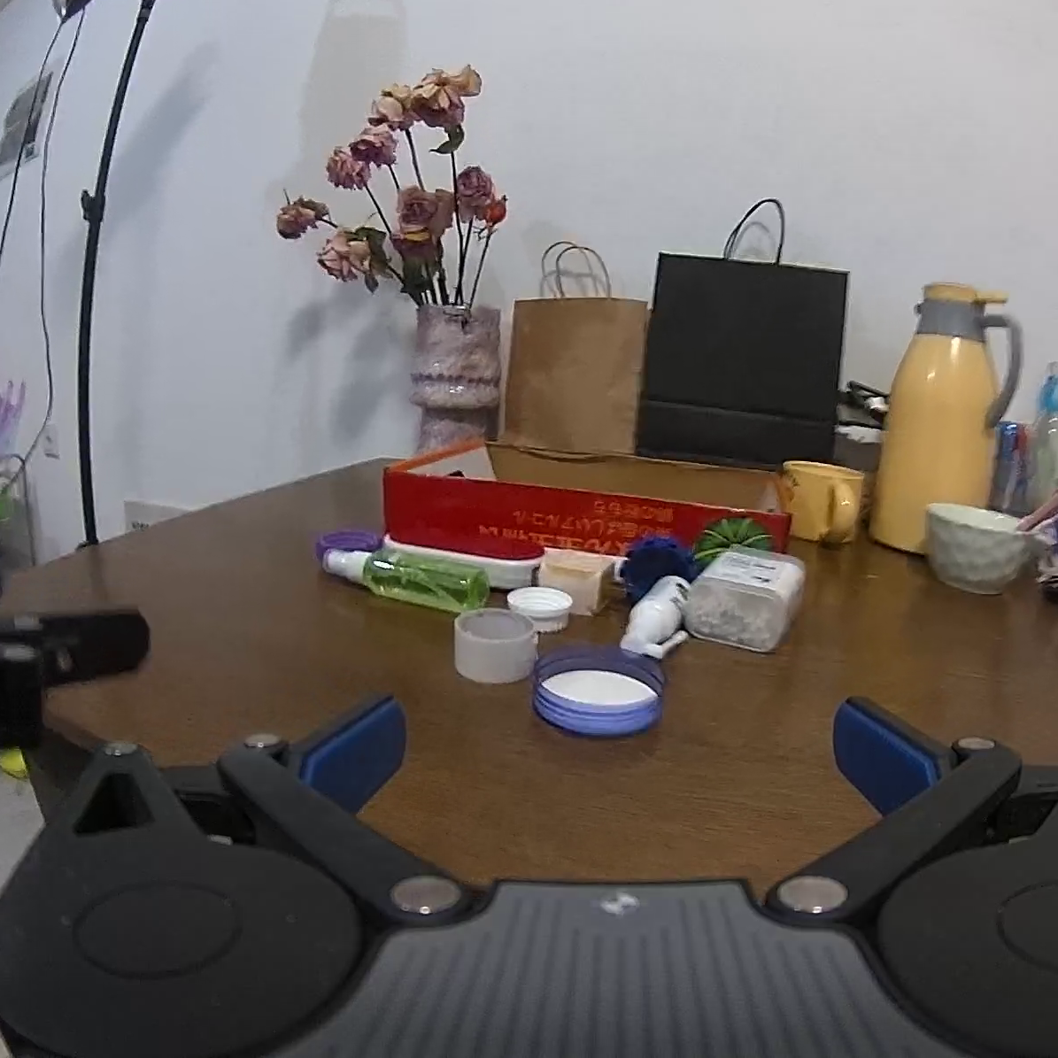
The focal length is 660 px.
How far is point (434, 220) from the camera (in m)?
0.743
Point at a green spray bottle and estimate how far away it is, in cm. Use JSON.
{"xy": [421, 581], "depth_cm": 41.9}
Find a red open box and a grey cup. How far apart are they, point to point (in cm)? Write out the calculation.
Red open box: pixel (585, 514), depth: about 49.6 cm
Grey cup: pixel (494, 643), depth: about 33.2 cm
Gap in the image plane: about 8.2 cm
Depth gap = 49.6 - 33.2 = 16.4 cm
Straight-line distance = sqrt(gap in the image plane^2 + depth gap^2) = sqrt(8.2^2 + 16.4^2) = 18.3 cm
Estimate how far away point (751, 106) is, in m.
0.803
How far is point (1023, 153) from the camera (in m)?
0.731
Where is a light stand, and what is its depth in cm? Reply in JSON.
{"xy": [90, 261], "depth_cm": 70.7}
